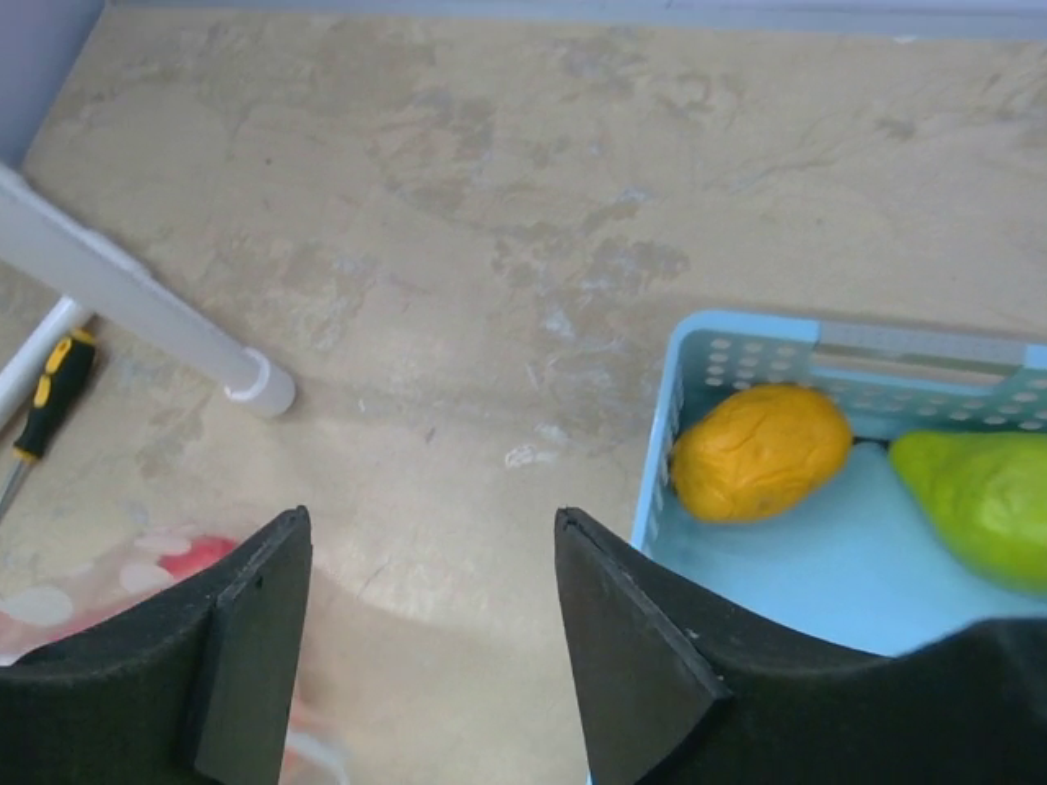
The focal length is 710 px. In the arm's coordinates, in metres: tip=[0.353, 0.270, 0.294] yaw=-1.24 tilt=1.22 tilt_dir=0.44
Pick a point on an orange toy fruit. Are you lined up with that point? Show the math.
Orange toy fruit: at (763, 450)
Where the gripper would land, going straight down: (582, 632)
Error right in the picture ≈ 0.099 m
Error up in the picture ≈ 0.076 m
Picture right, in the arm's axes = (cos(yaw), sin(yaw)) = (cos(-1.24), sin(-1.24)) = (0.325, -0.946)
Picture up, in the arm's axes = (-sin(yaw), cos(yaw)) = (0.946, 0.325)
Move = error right * picture right + error up * picture up = 0.099 * (0.325, -0.946) + 0.076 * (0.946, 0.325) = (0.104, -0.069) m
Goal = tip + move = (0.353, 0.270) + (0.104, -0.069) = (0.457, 0.201) m
Length of the move = sqrt(0.104^2 + (-0.069)^2) = 0.125 m
Lined up (within 0.02 m)? 0.125 >= 0.02, so no
